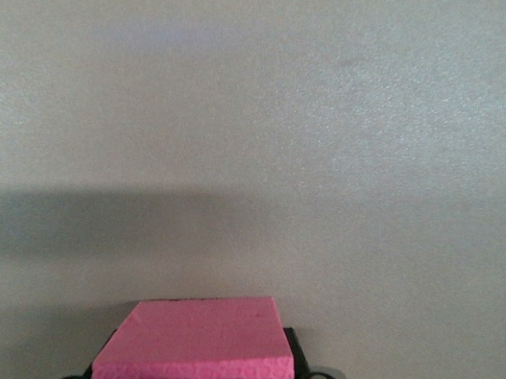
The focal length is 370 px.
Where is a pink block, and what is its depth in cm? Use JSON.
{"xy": [191, 367], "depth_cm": 10.5}
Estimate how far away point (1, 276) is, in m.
0.171
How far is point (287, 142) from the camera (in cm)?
15.8
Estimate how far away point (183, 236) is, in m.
0.165
